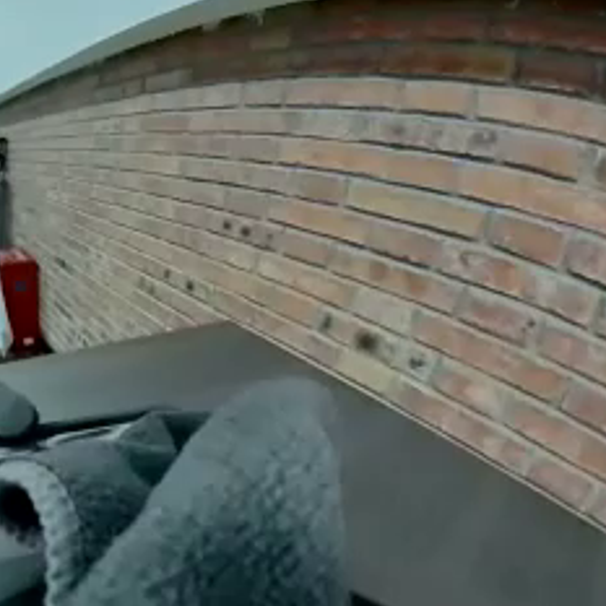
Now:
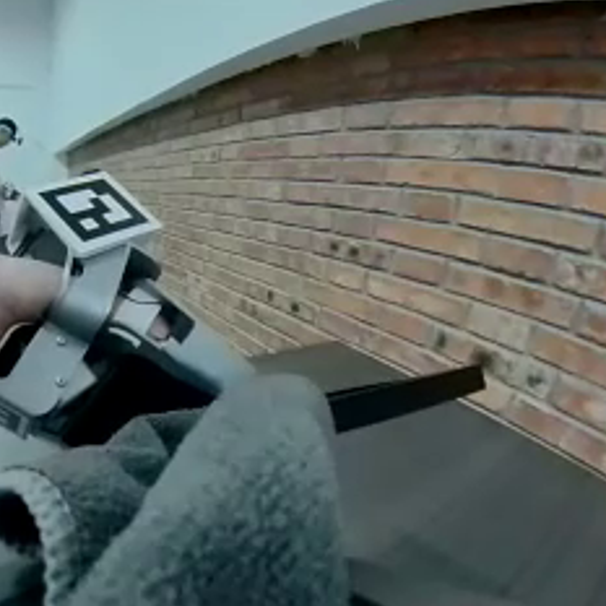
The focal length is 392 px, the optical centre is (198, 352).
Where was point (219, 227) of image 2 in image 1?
[119, 201]
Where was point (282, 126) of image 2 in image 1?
[182, 99]
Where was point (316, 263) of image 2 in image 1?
[210, 242]
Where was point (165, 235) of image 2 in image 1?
[64, 210]
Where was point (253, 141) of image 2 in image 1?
[154, 114]
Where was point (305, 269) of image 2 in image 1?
[200, 247]
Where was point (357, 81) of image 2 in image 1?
[256, 57]
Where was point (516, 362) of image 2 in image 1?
[398, 345]
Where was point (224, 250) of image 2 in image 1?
[125, 226]
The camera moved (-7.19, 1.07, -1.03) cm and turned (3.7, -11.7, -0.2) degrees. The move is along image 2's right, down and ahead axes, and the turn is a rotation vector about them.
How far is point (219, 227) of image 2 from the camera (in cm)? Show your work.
Match in image 1: (119, 201)
Lens distortion: too large to triangulate
Estimated depth ≈ 133.9 cm
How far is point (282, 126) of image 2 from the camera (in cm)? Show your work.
Match in image 1: (182, 99)
Lens distortion: too large to triangulate
Estimated depth ≈ 97.7 cm
